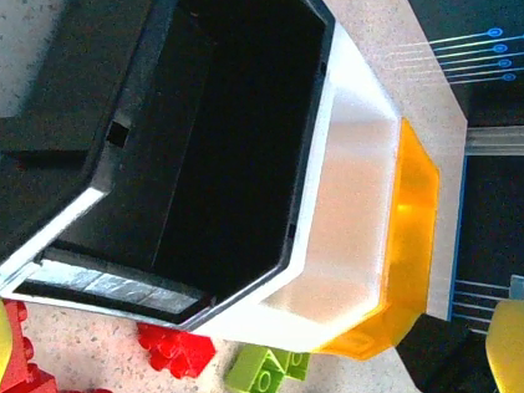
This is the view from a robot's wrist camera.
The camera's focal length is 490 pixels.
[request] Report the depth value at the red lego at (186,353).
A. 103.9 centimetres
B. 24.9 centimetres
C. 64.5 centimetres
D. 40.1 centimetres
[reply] B
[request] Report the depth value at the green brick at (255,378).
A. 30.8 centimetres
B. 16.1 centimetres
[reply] A
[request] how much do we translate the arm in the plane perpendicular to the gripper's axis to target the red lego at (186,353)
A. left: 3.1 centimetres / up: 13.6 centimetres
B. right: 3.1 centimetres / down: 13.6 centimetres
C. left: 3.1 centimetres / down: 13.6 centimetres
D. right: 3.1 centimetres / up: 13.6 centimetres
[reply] C
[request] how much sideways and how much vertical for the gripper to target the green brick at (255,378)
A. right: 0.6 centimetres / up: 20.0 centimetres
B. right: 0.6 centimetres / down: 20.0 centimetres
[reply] B
